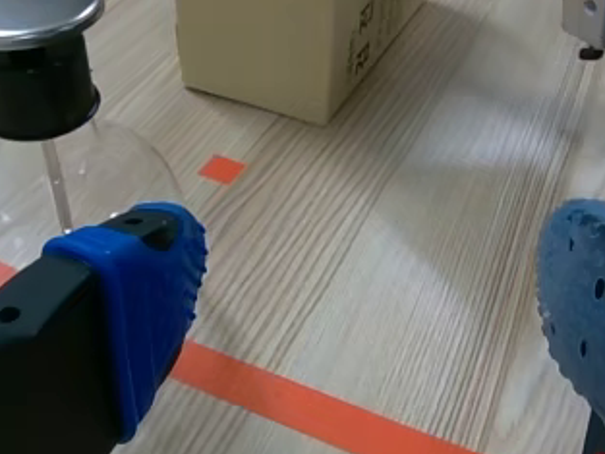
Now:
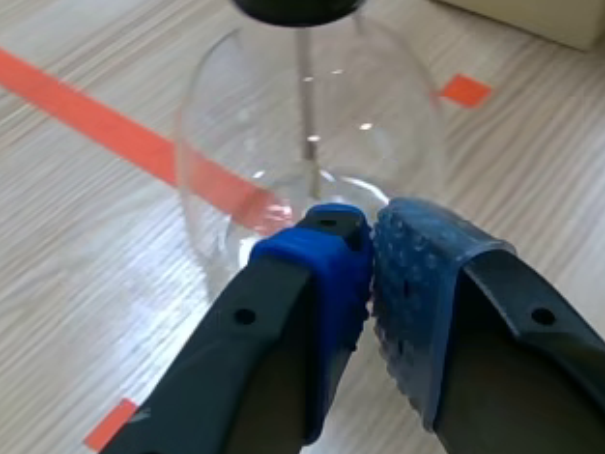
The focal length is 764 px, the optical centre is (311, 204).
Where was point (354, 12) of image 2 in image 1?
[90, 121]
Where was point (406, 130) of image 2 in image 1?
hidden
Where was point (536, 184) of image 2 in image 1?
[284, 245]
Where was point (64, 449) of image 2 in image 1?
out of view
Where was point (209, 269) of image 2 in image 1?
out of view
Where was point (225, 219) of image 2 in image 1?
out of view
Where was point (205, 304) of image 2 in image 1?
out of view
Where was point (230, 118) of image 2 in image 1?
out of view
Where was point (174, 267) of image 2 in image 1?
out of view
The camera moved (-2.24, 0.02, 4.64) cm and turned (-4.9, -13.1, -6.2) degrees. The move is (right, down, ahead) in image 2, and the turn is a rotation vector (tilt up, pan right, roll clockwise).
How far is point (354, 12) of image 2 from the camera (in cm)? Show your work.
In image 1: (90, 121)
Lens distortion: small
With the camera's turn undone = (90, 121) rotated by (4.9, 13.1, 6.2) degrees = (282, 45)
Shift in x = 282 - 354 = -72 px
Pixels from centre = 282 - 311 = -29 px
Depth = (focal length * move right - pixels from centre * move ahead) / shift = (764 * (-2.24) - (-29) * 4.64) / (-72) = (-1711.36 - (-134.56)) / (-72) = -1576.8 / (-72) = 21.9 cm
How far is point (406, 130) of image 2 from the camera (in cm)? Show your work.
In image 1: hidden, so can't triangulate
Depth: about 23.8 cm
